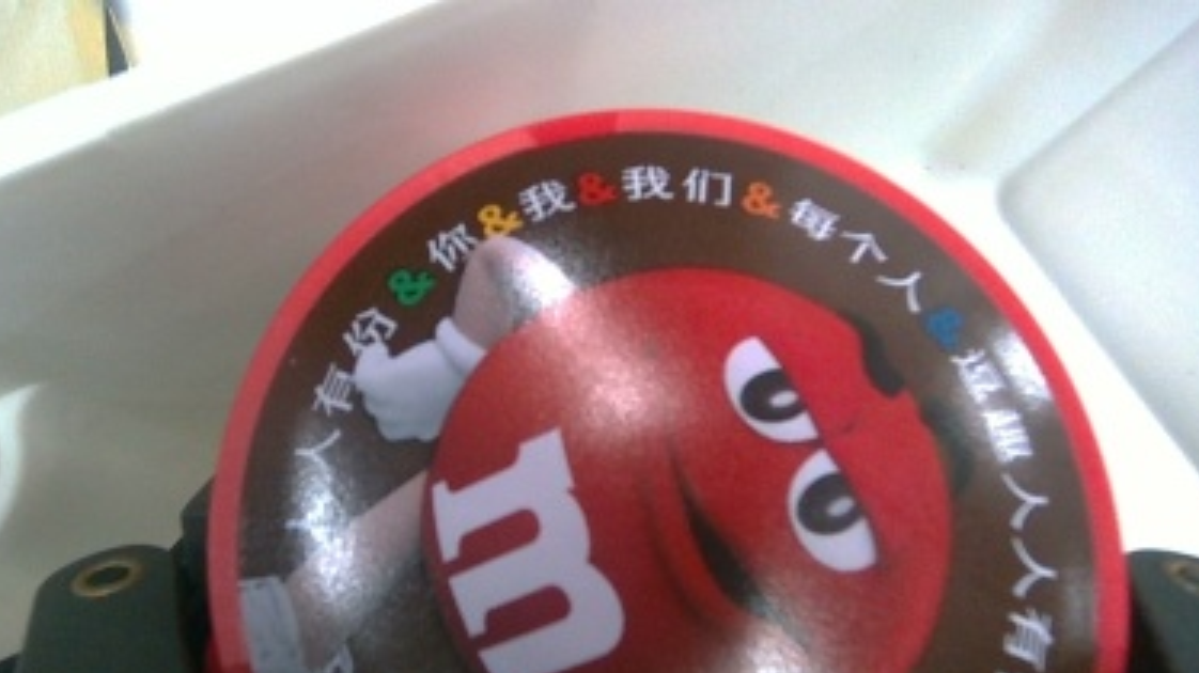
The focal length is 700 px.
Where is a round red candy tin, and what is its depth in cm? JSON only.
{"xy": [662, 507], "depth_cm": 4.5}
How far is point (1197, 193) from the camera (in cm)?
11.1
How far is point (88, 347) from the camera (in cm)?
6.8
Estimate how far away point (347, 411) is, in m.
0.047
